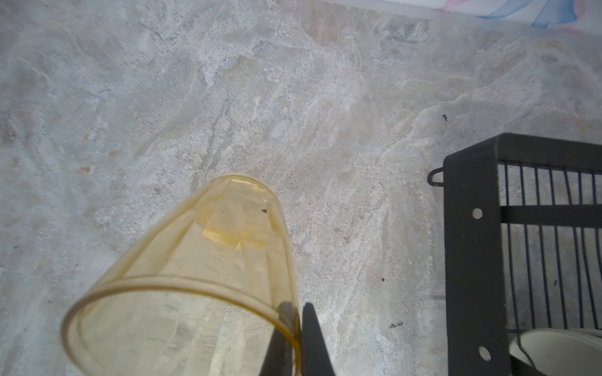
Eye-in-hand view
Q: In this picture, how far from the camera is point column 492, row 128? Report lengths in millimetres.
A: 256 millimetres
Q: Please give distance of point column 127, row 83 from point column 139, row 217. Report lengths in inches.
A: 4.8 inches
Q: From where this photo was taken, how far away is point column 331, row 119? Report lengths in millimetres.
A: 228 millimetres
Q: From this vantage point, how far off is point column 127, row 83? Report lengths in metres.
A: 0.203 metres
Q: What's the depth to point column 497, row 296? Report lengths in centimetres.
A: 15.2 centimetres
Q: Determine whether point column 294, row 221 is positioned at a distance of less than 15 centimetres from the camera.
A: No
